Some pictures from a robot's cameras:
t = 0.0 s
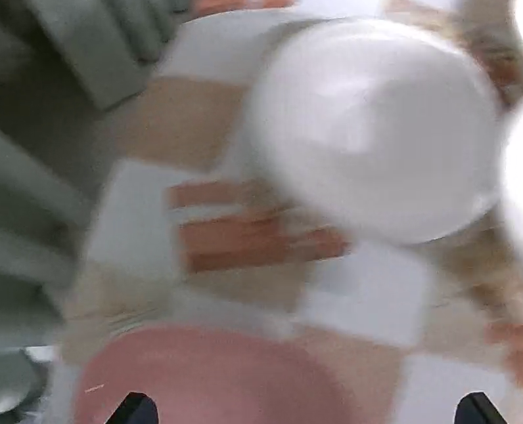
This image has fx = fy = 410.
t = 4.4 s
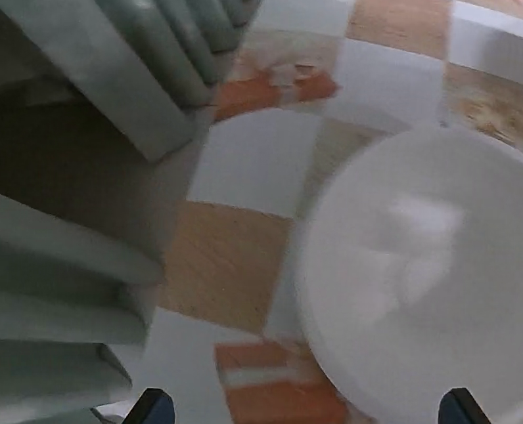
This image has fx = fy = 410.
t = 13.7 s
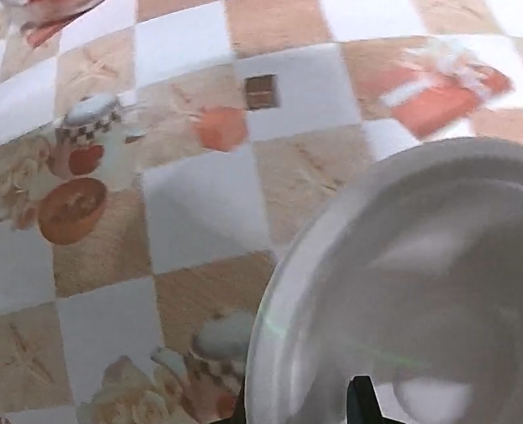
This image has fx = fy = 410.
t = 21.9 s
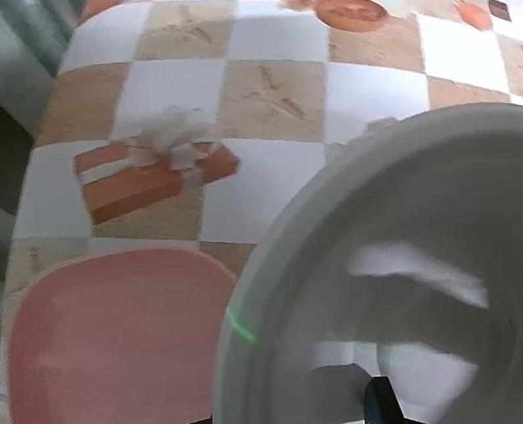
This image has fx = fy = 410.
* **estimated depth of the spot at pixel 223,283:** 8.0 inches
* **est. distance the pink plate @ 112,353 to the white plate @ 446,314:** 6.5 inches
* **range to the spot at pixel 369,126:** 9.3 inches
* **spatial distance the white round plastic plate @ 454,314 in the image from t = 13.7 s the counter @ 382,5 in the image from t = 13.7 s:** 9.5 inches
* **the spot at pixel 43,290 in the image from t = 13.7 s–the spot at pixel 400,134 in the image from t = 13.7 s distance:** 9.8 inches
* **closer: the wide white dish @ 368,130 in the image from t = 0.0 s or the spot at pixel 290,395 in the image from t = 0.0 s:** The spot at pixel 290,395 in the image from t = 0.0 s
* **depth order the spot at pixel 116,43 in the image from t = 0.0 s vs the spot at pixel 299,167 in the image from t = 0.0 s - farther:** The spot at pixel 116,43 in the image from t = 0.0 s
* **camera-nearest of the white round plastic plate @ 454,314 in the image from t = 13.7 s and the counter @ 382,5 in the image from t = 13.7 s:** The white round plastic plate
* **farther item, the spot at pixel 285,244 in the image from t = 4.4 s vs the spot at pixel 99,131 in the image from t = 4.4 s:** The spot at pixel 99,131 in the image from t = 4.4 s
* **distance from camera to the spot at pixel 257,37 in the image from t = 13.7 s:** 10.9 inches
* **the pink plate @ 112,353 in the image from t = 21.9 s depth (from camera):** 7.8 inches
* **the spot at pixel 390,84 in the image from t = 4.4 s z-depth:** 11.0 inches
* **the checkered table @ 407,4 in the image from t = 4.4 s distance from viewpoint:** 11.9 inches
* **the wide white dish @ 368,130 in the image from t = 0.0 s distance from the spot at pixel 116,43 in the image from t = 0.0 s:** 28.2 inches
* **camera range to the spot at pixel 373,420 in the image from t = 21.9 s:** 3.8 inches
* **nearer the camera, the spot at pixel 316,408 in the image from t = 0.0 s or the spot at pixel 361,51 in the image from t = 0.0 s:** The spot at pixel 316,408 in the image from t = 0.0 s
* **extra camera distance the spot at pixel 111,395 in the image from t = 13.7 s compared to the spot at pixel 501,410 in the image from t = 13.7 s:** 3.1 inches
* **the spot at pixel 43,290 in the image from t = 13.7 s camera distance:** 9.4 inches
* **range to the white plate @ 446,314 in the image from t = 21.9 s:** 5.2 inches
